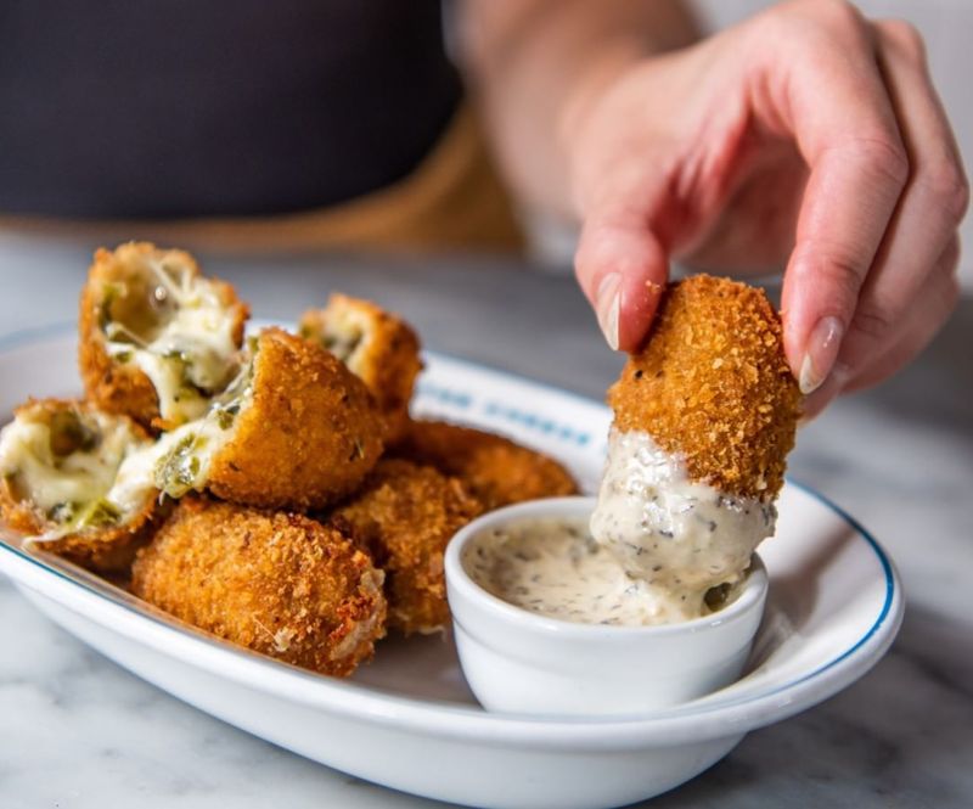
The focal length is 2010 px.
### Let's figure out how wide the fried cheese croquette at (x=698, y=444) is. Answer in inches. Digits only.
1.5

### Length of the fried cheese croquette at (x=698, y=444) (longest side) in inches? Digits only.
2.8

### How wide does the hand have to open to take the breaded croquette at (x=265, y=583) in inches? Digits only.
1.2

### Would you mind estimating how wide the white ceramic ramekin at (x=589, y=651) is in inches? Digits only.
2.4

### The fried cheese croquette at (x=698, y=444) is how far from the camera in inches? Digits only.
16.9

